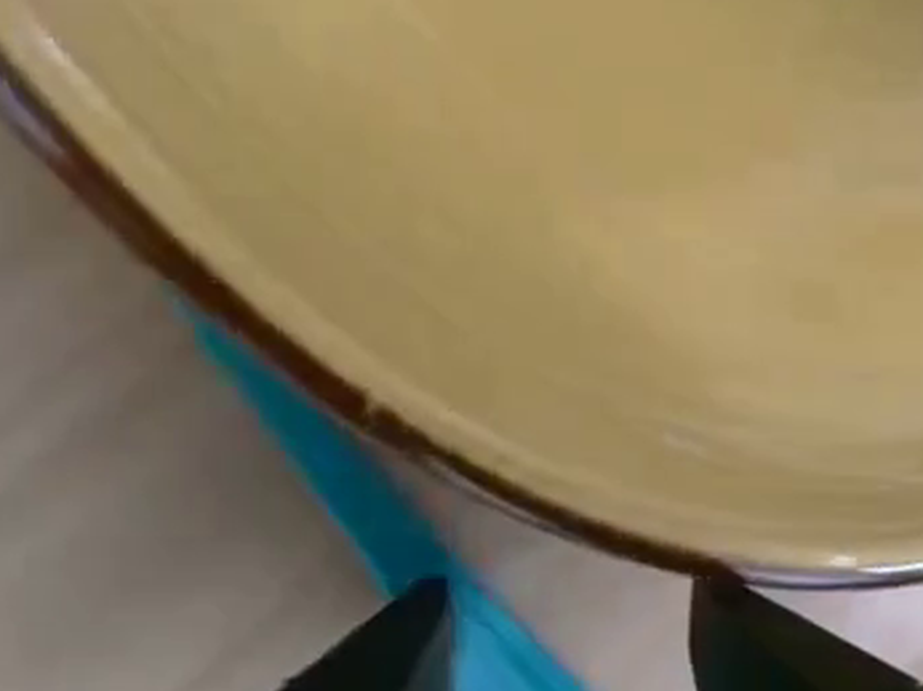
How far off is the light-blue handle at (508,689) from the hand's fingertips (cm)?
around 1.5 cm
